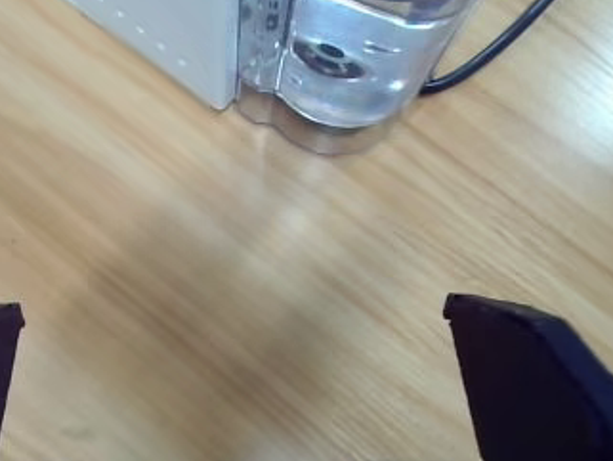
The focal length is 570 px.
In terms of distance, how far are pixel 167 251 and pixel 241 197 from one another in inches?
1.66

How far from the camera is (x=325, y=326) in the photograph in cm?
25.1

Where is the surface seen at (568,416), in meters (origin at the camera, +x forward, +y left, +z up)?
(0.084, -0.038, -0.027)

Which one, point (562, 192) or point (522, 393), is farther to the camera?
point (562, 192)

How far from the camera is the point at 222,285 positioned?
0.250 metres

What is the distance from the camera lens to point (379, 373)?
0.248 meters

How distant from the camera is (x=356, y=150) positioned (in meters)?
0.276

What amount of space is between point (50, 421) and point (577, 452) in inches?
8.10

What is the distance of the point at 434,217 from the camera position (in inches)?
10.86

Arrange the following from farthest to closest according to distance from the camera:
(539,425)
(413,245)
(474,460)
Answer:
(413,245) > (474,460) > (539,425)

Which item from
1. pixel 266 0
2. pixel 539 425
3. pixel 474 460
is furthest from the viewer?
pixel 474 460

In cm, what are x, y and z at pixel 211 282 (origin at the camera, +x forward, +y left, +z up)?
(25.0, 4.2, -2.2)

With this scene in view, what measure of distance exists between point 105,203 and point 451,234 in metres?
0.158

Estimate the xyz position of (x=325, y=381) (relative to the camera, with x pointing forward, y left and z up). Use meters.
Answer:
(0.243, -0.009, -0.065)

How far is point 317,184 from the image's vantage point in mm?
273

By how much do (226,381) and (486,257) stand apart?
0.428 ft

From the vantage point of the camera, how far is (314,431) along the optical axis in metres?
0.235

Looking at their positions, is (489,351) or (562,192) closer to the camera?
(489,351)

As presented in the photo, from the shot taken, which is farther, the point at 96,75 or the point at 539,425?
the point at 96,75

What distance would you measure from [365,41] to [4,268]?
0.172 meters

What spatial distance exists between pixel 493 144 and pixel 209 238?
0.141 m

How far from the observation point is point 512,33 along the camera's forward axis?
1.004 ft

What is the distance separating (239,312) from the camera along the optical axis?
9.73 inches
